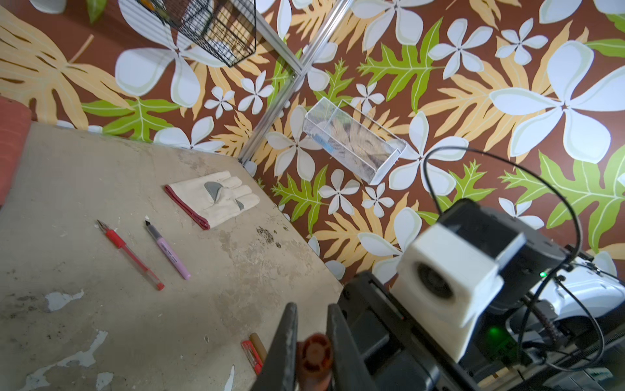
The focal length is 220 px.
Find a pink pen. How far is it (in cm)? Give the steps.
Location: (163, 245)
Opposite edges: (145, 221), (188, 278)
Size in pixels = sqrt((188 - 145)^2 + (278 - 221)^2) = 71 px
Real size: about 12.2 cm
Distance = focal length * real size / size in pixels = 220 * 12.2 / 71 = 37.8 cm
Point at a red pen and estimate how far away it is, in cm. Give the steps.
Location: (109, 232)
Opposite edges: (97, 220), (162, 289)
Size in pixels = sqrt((162 - 97)^2 + (289 - 220)^2) = 95 px
Real size: about 13.9 cm
Distance = focal length * real size / size in pixels = 220 * 13.9 / 95 = 32.2 cm
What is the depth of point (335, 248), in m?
0.76
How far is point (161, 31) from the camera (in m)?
0.45
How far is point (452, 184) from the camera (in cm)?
60.8
